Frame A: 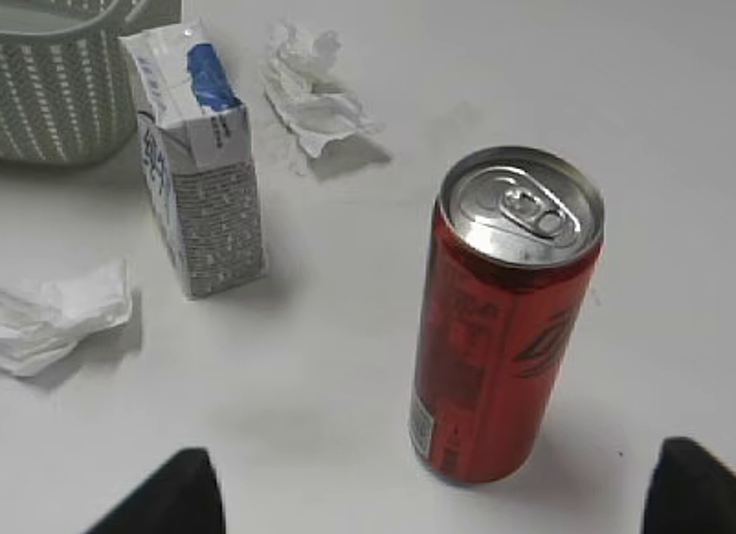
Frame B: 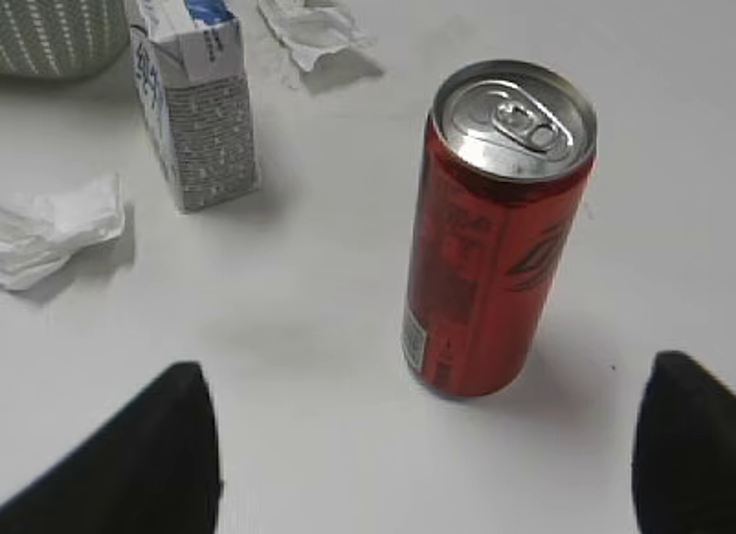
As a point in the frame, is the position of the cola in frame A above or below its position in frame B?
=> Below.
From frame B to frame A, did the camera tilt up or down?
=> Up.
